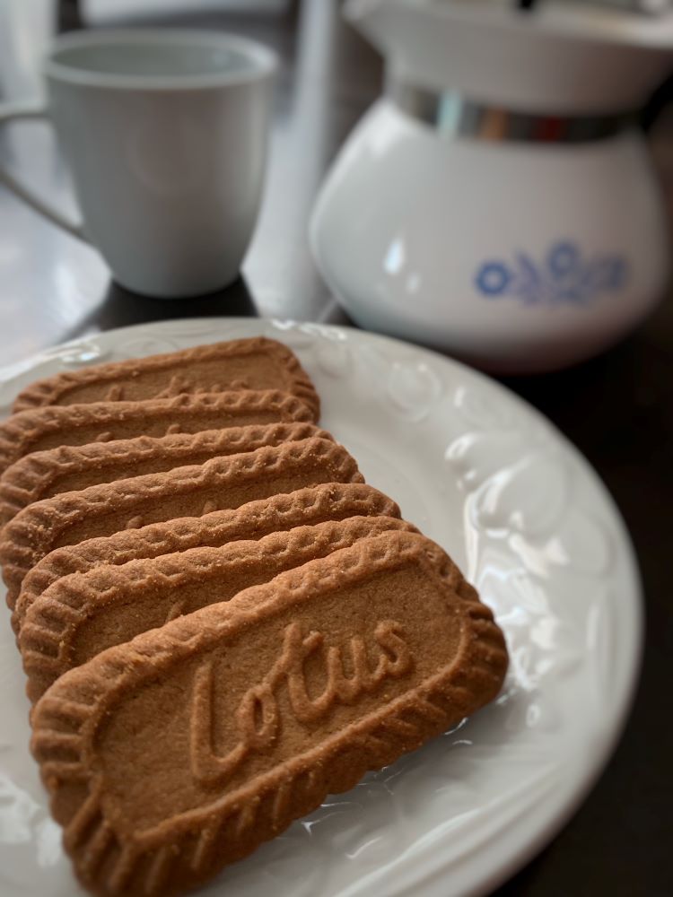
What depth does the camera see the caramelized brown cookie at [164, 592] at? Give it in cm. Depth: 15.4 cm.
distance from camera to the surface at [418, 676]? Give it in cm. Roughly 15.3 cm from the viewpoint.
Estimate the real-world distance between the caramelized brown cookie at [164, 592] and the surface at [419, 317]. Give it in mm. I get 77 mm.
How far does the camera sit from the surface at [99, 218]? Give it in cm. I'd estimate 21.7 cm.
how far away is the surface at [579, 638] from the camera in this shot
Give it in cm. Its depth is about 16.2 cm.
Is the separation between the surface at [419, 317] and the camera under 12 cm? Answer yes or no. No.
